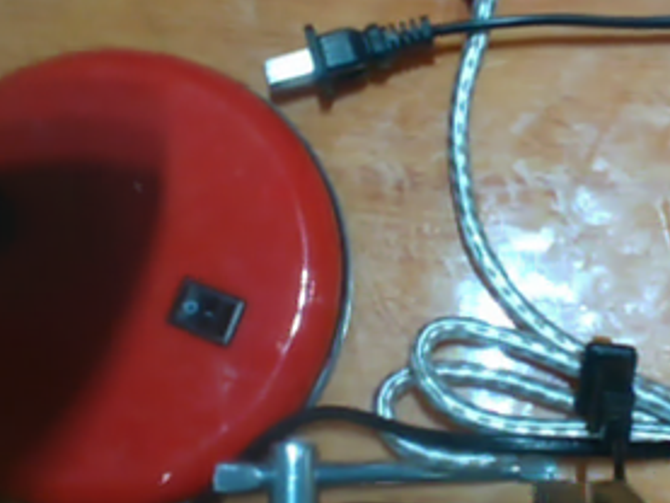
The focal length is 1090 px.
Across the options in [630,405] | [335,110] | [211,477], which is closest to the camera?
[630,405]

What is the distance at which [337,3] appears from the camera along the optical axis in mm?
357

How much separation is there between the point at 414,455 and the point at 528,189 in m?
0.09

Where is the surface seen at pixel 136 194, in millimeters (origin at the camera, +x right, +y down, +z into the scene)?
(-58, -17, 326)

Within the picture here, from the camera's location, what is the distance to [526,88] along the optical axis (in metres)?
0.35

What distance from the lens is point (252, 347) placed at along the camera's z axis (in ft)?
1.04

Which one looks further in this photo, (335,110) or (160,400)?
(335,110)

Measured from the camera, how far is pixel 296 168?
12.88 inches

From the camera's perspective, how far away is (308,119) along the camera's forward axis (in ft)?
1.15

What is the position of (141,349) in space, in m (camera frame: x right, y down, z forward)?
(-0.056, 0.028, 0.319)

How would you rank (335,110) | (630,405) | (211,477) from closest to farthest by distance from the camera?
(630,405), (211,477), (335,110)

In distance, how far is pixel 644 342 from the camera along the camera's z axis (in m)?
0.33

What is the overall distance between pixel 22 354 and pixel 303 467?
89mm

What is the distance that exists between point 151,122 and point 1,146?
4.6 cm

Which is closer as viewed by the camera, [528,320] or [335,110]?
[528,320]

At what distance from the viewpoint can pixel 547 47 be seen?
0.35m

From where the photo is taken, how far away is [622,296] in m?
0.33

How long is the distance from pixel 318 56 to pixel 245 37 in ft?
0.14

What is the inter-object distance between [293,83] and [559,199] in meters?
0.09

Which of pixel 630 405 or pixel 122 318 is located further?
pixel 122 318

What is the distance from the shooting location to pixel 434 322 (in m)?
0.32

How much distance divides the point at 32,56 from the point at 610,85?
7.41 inches

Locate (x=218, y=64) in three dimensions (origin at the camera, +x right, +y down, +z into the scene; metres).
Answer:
(-0.038, -0.061, 0.358)
